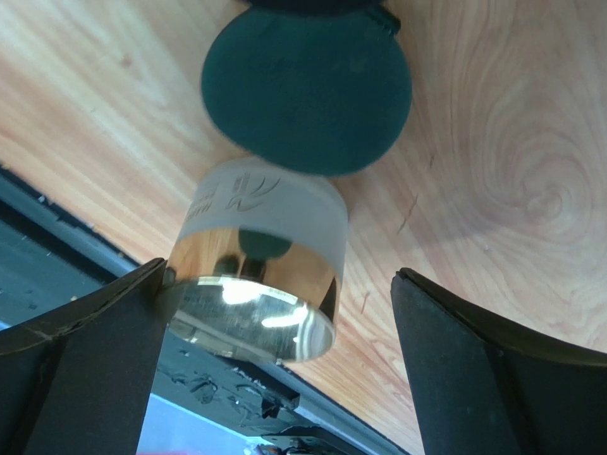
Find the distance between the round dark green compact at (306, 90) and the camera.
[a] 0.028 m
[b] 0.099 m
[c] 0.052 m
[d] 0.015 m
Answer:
b
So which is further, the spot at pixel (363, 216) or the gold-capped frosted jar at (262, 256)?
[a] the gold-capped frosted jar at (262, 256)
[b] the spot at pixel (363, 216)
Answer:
b
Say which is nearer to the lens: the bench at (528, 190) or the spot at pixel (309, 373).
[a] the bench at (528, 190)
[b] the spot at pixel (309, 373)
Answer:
a
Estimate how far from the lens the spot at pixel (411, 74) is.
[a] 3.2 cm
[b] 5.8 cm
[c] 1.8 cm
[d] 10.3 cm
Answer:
d
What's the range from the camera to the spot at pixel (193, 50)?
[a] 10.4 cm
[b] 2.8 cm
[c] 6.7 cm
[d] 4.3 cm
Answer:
a
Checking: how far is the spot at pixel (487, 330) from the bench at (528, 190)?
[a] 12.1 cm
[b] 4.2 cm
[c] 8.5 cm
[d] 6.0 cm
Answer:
d
